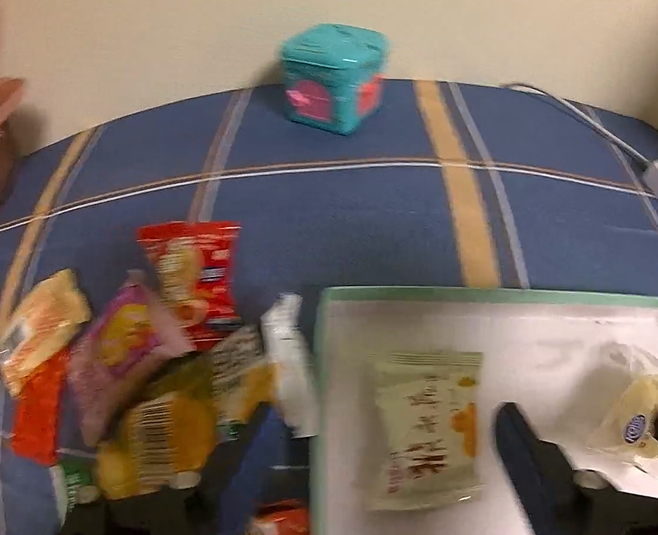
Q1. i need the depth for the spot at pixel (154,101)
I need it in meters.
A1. 0.379

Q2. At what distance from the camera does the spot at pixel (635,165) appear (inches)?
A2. 12.1

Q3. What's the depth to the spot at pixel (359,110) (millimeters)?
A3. 307

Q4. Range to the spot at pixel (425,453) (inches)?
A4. 6.2

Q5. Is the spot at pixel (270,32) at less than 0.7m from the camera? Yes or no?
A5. Yes

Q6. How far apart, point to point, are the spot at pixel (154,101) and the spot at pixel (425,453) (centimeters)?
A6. 45.7

